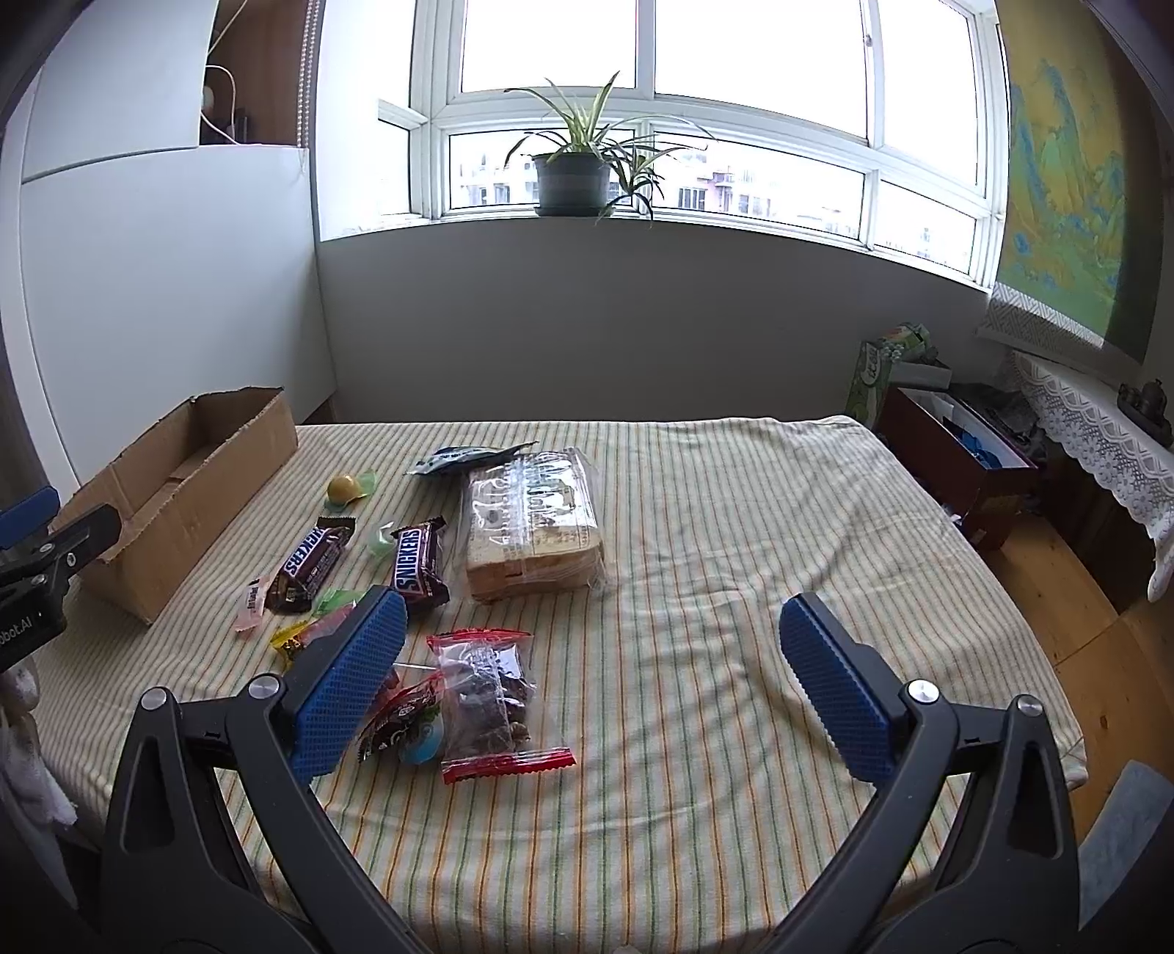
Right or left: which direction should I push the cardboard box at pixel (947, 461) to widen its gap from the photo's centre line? right
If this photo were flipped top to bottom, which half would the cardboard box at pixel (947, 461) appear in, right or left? right
